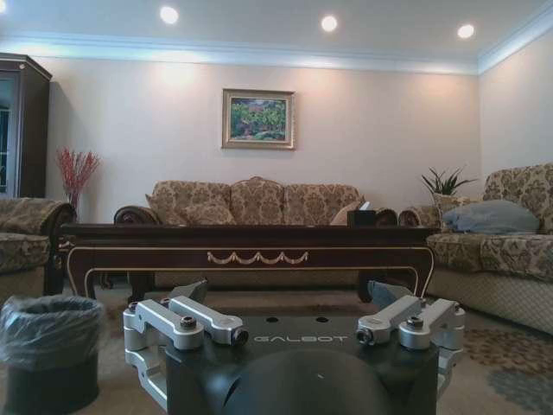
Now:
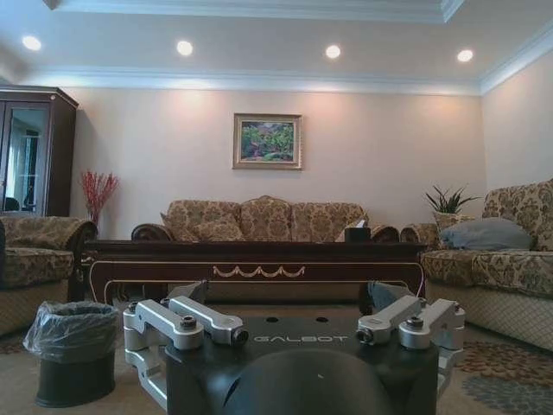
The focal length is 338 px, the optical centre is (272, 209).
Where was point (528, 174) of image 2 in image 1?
[525, 156]
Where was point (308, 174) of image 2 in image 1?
[300, 154]
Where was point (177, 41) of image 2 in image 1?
[161, 8]
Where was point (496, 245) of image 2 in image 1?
[502, 229]
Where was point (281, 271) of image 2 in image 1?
[282, 257]
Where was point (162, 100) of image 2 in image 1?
[145, 73]
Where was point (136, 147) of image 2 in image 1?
[117, 124]
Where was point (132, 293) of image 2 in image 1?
[116, 280]
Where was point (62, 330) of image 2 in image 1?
[33, 332]
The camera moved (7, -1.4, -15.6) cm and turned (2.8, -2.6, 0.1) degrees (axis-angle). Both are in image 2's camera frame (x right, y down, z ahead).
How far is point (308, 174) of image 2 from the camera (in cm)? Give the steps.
Same point in image 1: (300, 154)
Lens distortion: small
Corrected for the turn = (300, 154) rotated by (-2.8, 2.6, -0.1) degrees = (315, 171)
Disparity in x = 315 - 308 = 7 px, too small to triangulate
Depth by eye ≈ 372.5 cm
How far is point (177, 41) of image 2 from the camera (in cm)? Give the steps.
Same point in image 1: (161, 8)
Lens distortion: small
Corrected for the turn = (161, 8) rotated by (-2.8, 2.6, -0.1) degrees = (180, 32)
Disparity in y = 32 - 41 = -9 px, too small to triangulate
Depth by eye ≈ 325.0 cm
